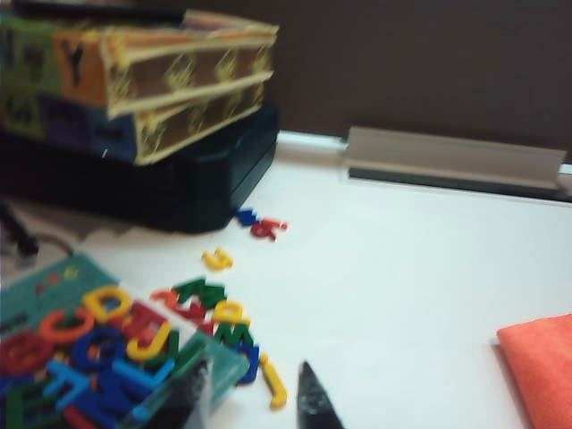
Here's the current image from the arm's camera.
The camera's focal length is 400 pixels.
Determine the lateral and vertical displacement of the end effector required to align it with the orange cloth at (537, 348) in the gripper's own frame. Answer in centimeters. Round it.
Right: 19 centimeters and down: 16 centimeters.
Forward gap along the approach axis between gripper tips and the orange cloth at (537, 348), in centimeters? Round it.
16 centimeters.
